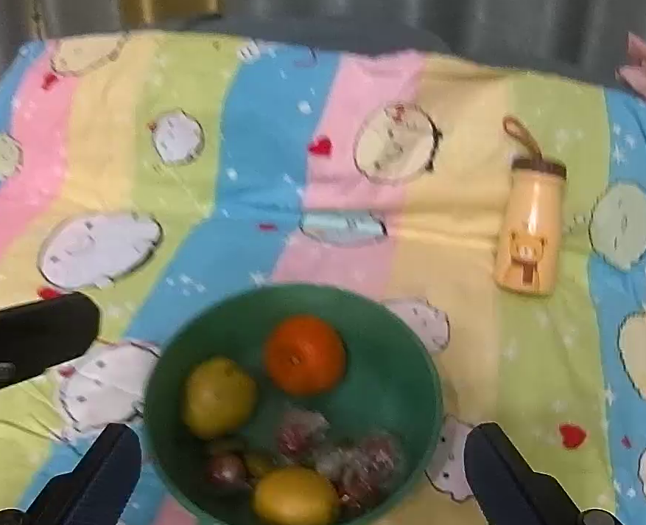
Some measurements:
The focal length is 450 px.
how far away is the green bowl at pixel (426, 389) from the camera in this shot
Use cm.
Depth: 30.4 centimeters.
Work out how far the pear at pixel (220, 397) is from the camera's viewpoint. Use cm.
About 32.4 centimeters.
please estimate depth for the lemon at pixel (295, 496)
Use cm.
26.4 centimeters or so.
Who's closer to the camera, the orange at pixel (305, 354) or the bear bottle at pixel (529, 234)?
Pretty sure it's the orange.
